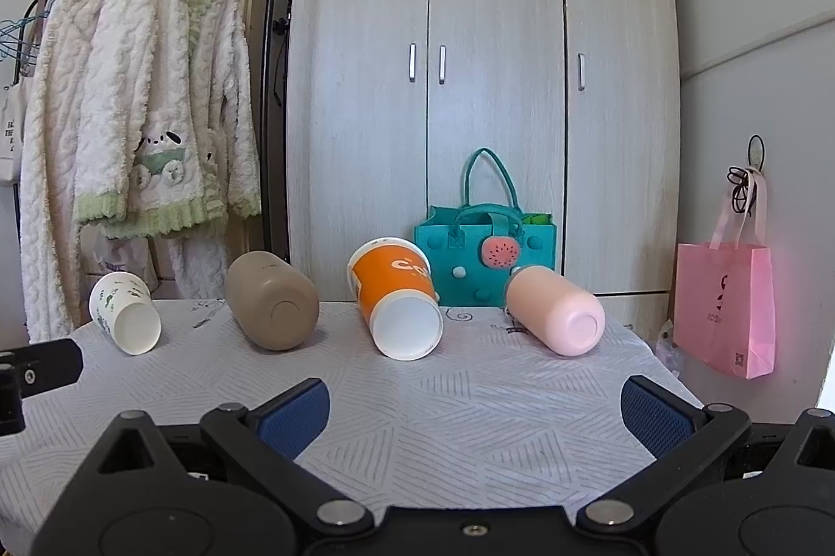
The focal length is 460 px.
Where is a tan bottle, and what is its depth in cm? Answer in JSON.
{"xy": [273, 301], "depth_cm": 35.7}
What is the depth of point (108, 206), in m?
0.579
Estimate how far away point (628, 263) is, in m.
1.209
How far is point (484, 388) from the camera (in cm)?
33.0
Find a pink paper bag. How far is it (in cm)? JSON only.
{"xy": [723, 290], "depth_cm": 87.3}
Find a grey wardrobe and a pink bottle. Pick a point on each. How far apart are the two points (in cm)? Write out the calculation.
Grey wardrobe: at (462, 15), depth ~ 100.0 cm
Pink bottle: at (554, 309), depth ~ 38.0 cm
Difference in the image plane ~ 69.0 cm
Depth difference = 100.0 - 38.0 = 62.0 cm
Total distance = sqrt(difference in the image plane**2 + depth difference**2) = sqrt(69.0**2 + 62.0**2) = 92.8 cm
